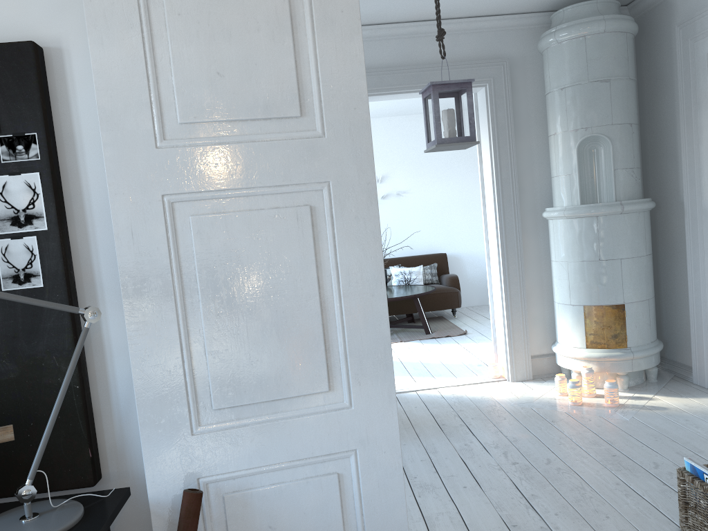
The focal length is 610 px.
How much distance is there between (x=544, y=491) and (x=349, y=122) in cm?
219

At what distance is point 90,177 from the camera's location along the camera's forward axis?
1630 mm

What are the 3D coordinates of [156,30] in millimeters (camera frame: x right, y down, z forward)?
(-475, -592, 1475)

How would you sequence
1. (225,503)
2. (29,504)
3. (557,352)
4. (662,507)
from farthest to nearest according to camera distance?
(557,352), (662,507), (225,503), (29,504)

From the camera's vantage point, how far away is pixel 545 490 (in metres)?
2.96

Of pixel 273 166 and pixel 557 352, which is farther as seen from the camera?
pixel 557 352

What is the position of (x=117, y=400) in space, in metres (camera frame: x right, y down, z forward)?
(-0.65, 0.34, 1.68)

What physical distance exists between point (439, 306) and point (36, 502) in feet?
21.8

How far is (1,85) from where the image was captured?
154cm

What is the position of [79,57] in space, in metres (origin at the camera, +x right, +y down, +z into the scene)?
(-0.72, -0.58, 1.60)

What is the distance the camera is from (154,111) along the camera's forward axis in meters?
1.48

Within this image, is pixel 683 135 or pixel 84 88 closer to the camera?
pixel 84 88

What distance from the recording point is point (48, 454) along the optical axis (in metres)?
1.62

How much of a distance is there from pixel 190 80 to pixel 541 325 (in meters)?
4.00

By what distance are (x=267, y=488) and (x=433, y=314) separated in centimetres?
715

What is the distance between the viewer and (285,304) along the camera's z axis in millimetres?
1582

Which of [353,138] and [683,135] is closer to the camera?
[353,138]

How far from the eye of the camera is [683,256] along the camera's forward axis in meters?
4.45

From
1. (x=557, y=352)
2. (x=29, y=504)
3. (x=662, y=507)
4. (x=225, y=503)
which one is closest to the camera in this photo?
(x=29, y=504)

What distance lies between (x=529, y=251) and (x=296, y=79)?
3.65 metres

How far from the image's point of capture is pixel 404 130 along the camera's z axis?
865cm

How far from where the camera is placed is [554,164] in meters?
4.52

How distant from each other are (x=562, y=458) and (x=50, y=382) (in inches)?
105
